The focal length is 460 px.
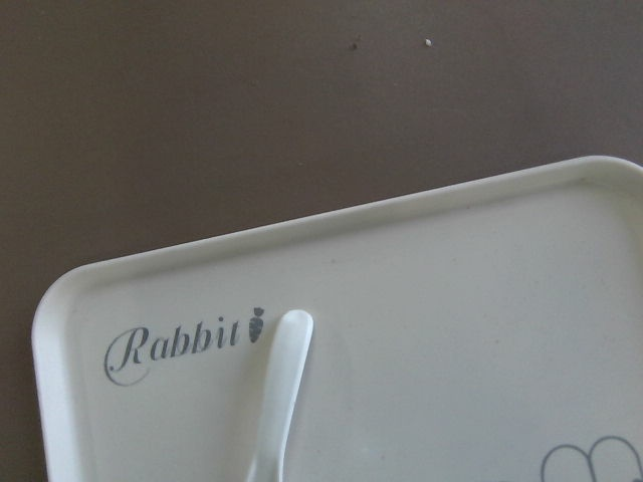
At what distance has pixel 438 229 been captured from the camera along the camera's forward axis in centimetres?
22.0

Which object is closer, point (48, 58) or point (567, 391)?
point (567, 391)

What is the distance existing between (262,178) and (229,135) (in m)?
0.030

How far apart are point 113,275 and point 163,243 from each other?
30 millimetres

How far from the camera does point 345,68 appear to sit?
0.781ft

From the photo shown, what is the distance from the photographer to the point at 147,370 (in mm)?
234

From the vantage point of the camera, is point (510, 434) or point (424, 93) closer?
point (510, 434)

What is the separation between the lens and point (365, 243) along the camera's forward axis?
22.5cm

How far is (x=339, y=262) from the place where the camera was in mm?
226

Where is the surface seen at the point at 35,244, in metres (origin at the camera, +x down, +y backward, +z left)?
(0.003, -0.254, 0.157)

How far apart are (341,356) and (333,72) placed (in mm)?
143

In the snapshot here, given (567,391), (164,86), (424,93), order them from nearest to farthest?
(567,391) < (424,93) < (164,86)

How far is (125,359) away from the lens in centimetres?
23.6

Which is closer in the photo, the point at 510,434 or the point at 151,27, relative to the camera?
the point at 510,434

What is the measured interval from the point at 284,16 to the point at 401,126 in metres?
0.087

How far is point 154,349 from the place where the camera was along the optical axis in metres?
0.234

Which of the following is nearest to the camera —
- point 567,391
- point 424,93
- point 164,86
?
point 567,391

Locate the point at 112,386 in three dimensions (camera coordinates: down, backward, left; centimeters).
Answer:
(7.4, -23.5, 10.7)

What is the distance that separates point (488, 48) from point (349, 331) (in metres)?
0.155

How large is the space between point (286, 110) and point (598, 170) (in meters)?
0.150

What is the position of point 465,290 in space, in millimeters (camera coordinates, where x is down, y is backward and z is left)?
(24, -216, -66)

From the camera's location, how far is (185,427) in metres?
0.228

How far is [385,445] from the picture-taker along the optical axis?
213 millimetres
